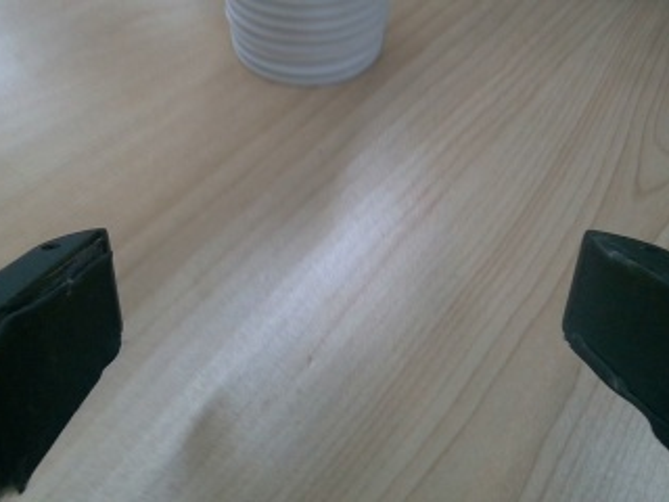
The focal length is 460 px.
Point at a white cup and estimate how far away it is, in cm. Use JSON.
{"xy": [308, 42], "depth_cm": 18.4}
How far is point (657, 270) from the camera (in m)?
0.070
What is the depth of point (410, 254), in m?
0.156
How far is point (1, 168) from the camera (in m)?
0.176
